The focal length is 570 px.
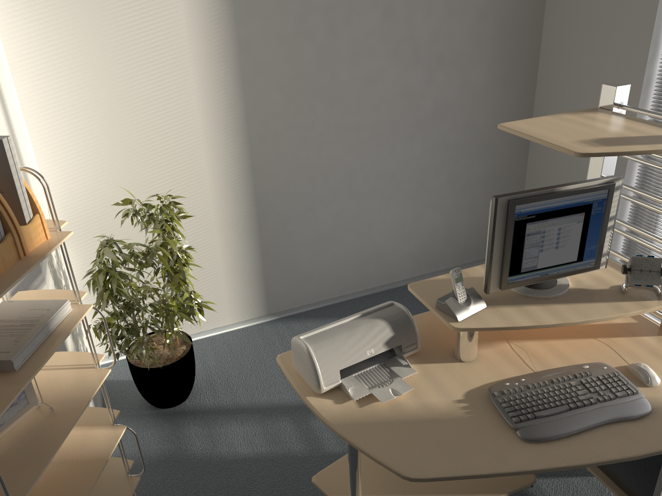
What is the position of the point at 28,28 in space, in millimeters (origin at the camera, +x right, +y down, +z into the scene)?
(-1347, -976, 2550)

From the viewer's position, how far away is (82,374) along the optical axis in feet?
6.08

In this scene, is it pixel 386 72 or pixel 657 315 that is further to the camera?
pixel 386 72

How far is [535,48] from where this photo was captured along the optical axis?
3622mm

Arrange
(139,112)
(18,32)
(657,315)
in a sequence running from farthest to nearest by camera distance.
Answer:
(139,112)
(18,32)
(657,315)

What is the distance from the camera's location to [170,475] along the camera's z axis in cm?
258

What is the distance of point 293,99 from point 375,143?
594 mm

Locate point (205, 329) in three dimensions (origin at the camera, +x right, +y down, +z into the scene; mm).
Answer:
(-770, 504, 3530)

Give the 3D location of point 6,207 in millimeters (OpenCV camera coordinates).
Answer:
(-825, -103, 1455)

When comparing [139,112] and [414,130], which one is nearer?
[139,112]

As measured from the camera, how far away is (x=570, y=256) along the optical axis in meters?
2.10

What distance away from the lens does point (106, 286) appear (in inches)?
98.7

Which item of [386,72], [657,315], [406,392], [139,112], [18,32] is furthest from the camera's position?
[386,72]

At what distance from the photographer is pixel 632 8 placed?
2.98m

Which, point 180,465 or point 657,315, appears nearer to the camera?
point 657,315

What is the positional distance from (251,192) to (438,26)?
4.73ft

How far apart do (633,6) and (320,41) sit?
64.3 inches

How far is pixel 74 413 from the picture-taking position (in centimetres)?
169

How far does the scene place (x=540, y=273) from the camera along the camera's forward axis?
209cm

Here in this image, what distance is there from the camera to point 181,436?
9.14 ft

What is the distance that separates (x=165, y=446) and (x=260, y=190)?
4.75 ft

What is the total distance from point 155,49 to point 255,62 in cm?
50

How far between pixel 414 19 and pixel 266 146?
3.61 feet
